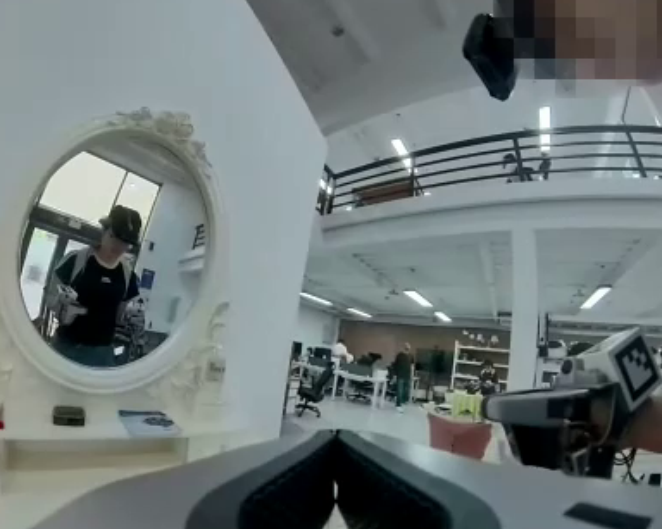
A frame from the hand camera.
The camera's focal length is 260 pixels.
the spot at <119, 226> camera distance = 0.55 m
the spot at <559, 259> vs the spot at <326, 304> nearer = the spot at <559, 259>
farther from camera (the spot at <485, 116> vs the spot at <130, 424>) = the spot at <485, 116>
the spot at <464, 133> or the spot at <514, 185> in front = the spot at <514, 185>
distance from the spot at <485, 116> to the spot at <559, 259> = 2.69 m
